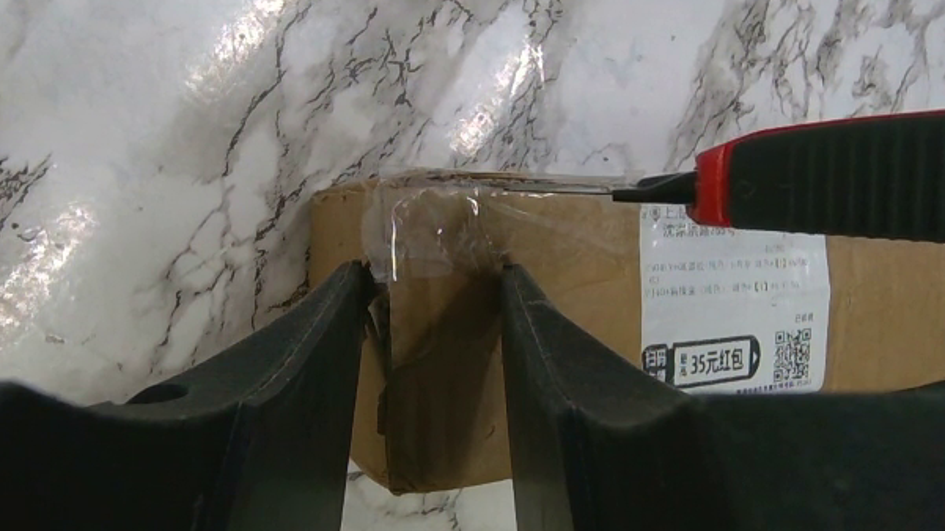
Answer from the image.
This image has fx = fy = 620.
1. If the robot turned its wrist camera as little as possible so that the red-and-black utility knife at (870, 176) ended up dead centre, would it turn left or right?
right
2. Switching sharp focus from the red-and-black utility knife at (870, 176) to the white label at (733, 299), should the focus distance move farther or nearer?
farther
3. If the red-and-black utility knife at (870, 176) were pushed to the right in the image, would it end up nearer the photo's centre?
no
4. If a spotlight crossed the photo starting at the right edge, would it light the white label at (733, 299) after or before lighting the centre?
before
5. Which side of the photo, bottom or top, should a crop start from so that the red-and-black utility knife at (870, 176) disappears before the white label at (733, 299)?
top
